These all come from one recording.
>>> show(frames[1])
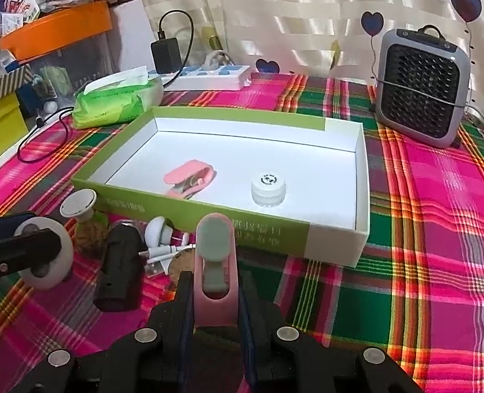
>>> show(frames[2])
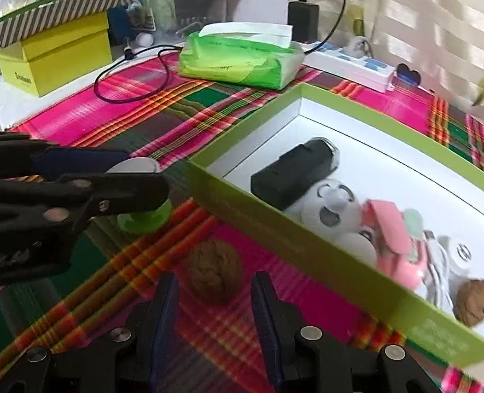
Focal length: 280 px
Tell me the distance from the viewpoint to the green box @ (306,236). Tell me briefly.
Close to 13.0 centimetres.

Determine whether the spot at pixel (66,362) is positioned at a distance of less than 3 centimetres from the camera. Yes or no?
No.

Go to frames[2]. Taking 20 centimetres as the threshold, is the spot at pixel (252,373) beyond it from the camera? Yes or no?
No.

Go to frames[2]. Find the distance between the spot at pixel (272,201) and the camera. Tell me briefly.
The depth is 17.3 centimetres.

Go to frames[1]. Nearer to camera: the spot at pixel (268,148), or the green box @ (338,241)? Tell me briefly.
The green box @ (338,241) is nearer the lens.

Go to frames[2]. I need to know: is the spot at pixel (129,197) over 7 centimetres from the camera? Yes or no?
Yes.

